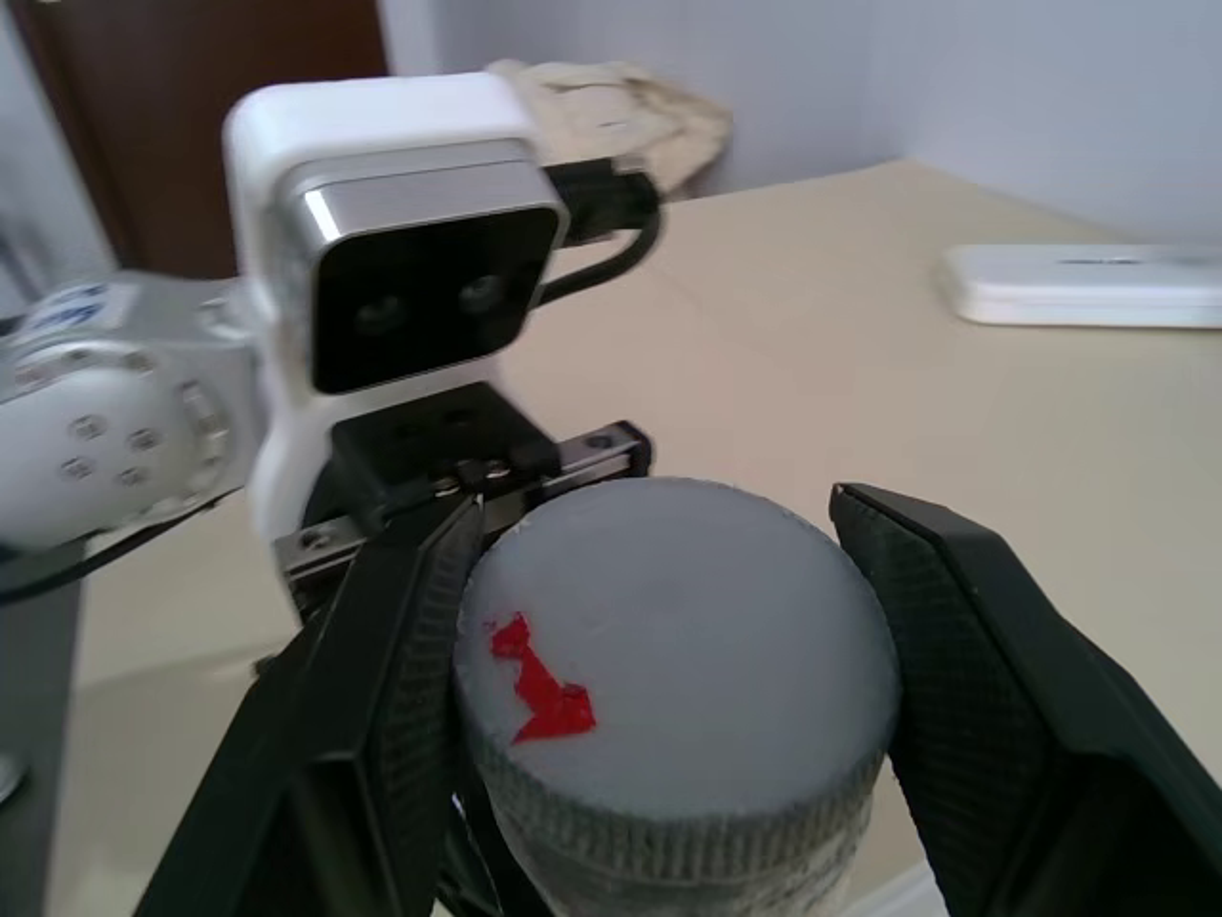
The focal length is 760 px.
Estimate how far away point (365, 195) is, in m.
0.107
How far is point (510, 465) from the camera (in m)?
0.140
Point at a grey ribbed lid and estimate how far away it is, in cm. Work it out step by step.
Pixel: (722, 639)
Opposite edges: (464, 712), (895, 672)
Span in pixels = √((895 - 464)² + (712 - 672)²) = 433 px
Actual span ≈ 4.3 cm
Distance from the camera = focal length × actual span / span in pixels = 760 × 4.3 / 433 = 7.5 cm
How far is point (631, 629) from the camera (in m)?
0.080
